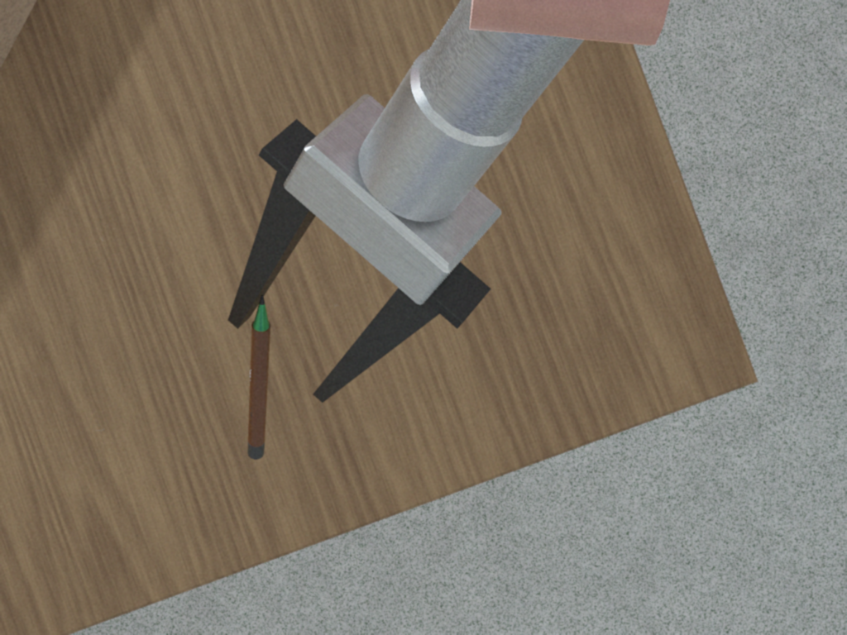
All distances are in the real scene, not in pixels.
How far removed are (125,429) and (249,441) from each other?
0.117 meters

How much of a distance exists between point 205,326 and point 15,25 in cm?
21.3

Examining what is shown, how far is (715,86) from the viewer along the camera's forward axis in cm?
158.2

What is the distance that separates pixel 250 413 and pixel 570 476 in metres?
0.985

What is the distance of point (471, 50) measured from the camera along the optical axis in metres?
0.392

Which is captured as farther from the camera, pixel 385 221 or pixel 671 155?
pixel 671 155

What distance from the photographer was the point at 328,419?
739 millimetres

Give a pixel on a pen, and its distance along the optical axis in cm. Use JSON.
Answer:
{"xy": [258, 382], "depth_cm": 61.9}

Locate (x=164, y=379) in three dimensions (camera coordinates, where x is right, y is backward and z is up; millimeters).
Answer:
(-157, -739, -37)

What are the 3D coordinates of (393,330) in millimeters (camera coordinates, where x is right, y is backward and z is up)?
(-13, -524, -6)

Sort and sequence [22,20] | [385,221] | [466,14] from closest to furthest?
[466,14] < [385,221] < [22,20]

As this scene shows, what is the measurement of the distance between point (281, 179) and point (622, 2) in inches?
7.41

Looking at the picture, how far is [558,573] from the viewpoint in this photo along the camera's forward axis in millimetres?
1571

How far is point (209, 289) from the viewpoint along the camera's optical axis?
74.0 centimetres

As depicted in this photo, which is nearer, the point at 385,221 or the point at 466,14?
the point at 466,14

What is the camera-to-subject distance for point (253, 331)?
1.940ft

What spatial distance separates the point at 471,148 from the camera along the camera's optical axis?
42.2 cm

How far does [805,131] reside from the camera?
158.1cm
